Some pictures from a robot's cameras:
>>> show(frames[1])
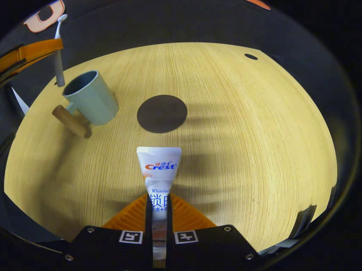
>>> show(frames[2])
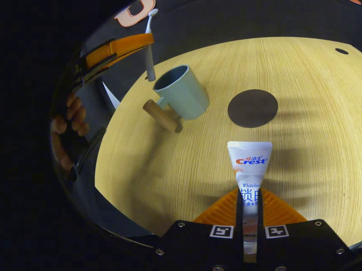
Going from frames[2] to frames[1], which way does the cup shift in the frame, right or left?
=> left
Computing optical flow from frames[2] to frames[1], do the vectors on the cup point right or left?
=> left
